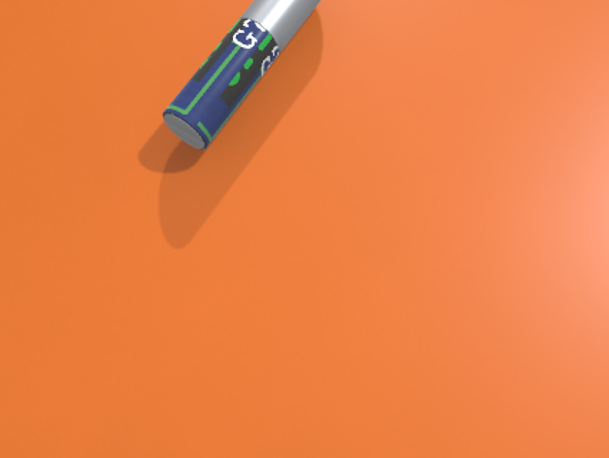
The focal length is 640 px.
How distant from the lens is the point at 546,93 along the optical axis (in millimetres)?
134

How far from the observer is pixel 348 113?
134 mm

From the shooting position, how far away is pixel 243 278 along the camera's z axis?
0.398ft

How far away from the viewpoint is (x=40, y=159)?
0.437 ft

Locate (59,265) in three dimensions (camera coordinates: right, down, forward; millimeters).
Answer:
(-47, 7, 124)

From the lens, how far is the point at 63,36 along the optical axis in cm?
14.5

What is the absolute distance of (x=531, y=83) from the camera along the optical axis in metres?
0.135

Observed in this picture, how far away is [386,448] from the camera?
108mm

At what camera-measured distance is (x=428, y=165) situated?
0.129 meters

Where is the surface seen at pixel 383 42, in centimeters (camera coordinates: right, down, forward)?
(1.7, -4.0, 14.0)
